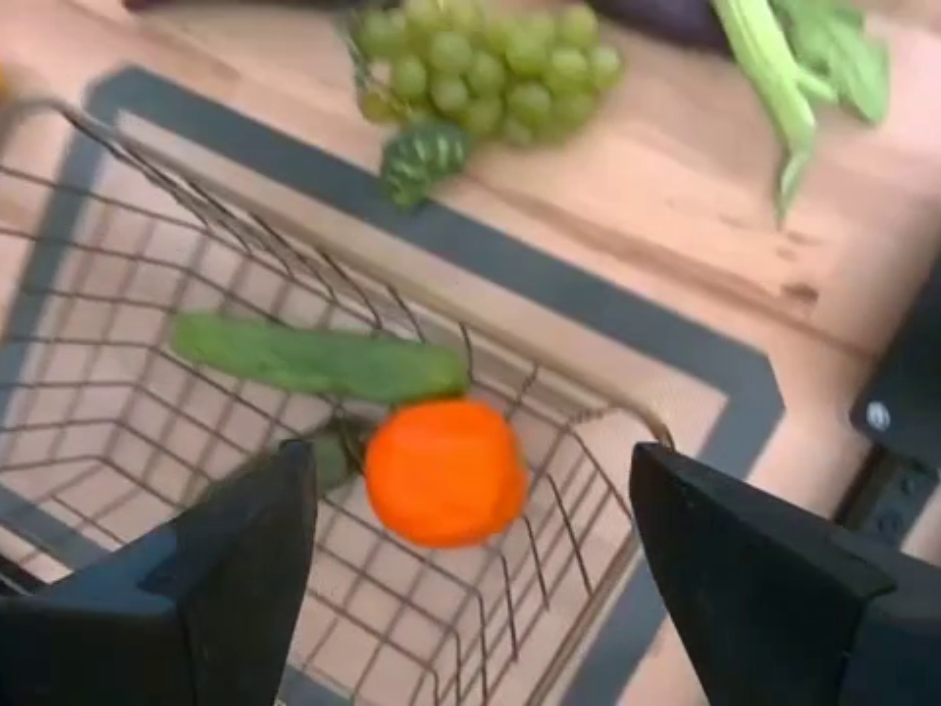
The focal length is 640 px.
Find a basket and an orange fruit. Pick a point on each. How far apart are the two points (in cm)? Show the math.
Basket: at (59, 448), depth: about 39.1 cm
Orange fruit: at (447, 473), depth: about 27.5 cm
Difference in the image plane: about 23.6 cm
Depth difference = 39.1 - 27.5 = 11.6 cm
Straight-line distance = sqrt(difference in the image plane^2 + depth difference^2) = sqrt(23.6^2 + 11.6^2) = 26.3 cm
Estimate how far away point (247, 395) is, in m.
0.364
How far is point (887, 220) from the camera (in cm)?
29.4
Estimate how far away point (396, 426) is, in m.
0.290
